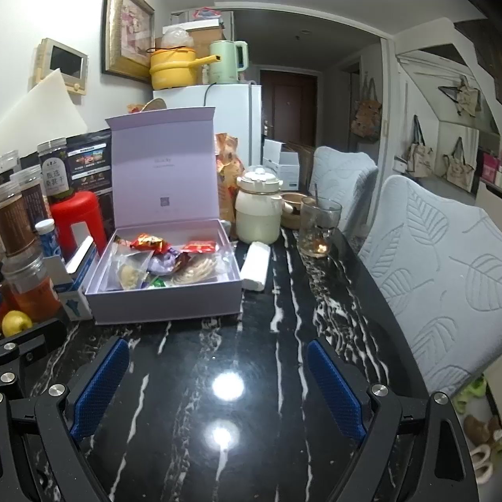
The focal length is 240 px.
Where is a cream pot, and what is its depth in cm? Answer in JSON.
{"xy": [259, 205], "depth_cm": 45.8}
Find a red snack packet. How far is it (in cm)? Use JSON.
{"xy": [196, 247], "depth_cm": 42.0}
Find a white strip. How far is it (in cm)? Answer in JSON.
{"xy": [163, 341], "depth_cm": 31.0}
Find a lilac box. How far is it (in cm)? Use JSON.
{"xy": [163, 152], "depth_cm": 46.0}
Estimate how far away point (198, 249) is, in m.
0.401
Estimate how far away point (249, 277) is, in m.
0.393
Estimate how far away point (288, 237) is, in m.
0.557
